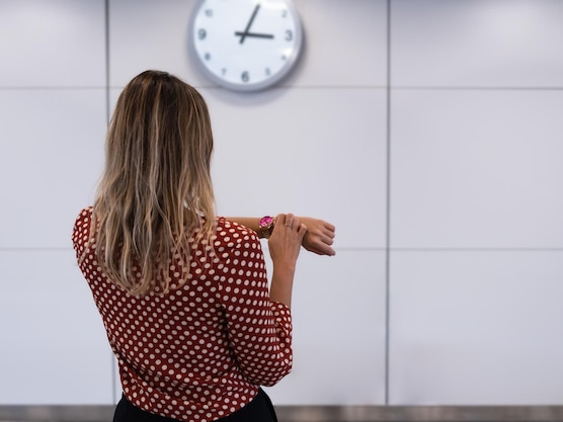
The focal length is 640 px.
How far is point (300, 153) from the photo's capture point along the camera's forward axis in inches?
113

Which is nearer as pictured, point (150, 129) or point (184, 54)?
point (150, 129)

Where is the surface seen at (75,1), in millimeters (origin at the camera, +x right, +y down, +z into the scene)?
(-915, -930, 2848)

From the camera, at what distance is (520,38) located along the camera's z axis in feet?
9.38

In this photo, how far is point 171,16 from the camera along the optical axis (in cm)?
283

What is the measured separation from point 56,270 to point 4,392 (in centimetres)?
63

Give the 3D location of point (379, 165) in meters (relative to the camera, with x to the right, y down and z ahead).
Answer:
(0.44, -0.20, 2.88)

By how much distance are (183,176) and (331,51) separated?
6.44 ft

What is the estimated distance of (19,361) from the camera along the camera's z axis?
2.95 m

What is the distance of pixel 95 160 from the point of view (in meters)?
2.88

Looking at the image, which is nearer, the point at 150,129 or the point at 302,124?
the point at 150,129

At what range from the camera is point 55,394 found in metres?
2.98

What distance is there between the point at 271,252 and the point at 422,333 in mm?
1948

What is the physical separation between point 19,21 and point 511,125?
2.24 m

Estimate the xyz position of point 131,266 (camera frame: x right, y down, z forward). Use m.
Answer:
(-0.24, 0.09, 1.02)

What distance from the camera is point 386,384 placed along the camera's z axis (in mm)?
2954

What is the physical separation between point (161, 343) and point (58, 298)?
2.01m

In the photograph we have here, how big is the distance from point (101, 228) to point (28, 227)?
2.05m

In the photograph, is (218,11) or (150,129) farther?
(218,11)

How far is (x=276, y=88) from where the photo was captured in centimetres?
285

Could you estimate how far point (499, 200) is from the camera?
2.90 m
